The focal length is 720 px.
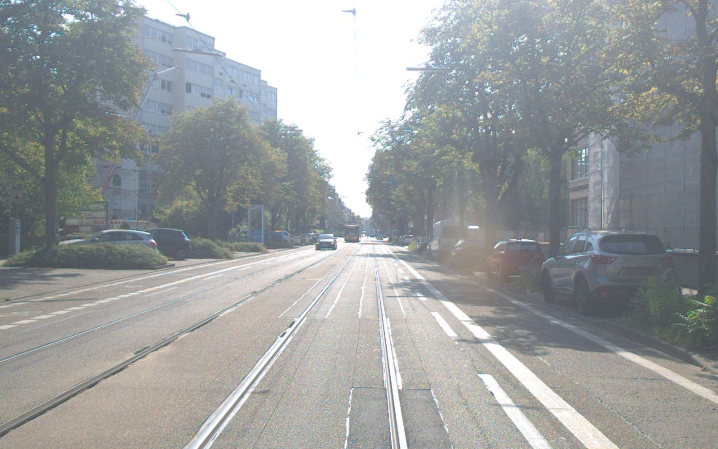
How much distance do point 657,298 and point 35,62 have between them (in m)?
23.0

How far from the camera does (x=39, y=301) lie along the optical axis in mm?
16004

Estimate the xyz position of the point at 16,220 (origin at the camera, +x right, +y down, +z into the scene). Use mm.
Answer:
(-15067, -160, 32556)

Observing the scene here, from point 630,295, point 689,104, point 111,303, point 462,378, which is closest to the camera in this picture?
point 462,378

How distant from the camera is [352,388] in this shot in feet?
23.3

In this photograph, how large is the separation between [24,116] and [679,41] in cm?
2419

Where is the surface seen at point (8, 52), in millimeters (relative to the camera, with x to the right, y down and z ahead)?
(-11585, -5430, 24478)

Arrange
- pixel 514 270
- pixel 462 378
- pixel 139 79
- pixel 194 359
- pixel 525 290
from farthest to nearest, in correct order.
pixel 139 79 > pixel 514 270 > pixel 525 290 > pixel 194 359 > pixel 462 378

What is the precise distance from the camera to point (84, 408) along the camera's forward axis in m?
6.23

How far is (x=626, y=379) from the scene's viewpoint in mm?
7867

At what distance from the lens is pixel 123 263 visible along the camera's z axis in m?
28.3

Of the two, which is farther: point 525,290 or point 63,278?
point 63,278

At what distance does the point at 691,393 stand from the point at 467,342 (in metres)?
3.50

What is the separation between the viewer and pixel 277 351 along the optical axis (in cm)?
916

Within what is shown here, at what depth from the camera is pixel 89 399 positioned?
6.57m

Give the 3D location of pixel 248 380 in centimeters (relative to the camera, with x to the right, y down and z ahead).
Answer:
(-111, 151, 738)

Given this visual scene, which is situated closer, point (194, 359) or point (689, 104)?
point (194, 359)

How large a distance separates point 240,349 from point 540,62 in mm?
13234

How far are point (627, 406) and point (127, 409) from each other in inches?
174

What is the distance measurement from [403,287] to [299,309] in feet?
20.5

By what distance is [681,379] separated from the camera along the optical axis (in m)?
7.95

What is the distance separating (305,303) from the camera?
15.2 metres

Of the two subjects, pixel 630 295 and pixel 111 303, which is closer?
pixel 630 295
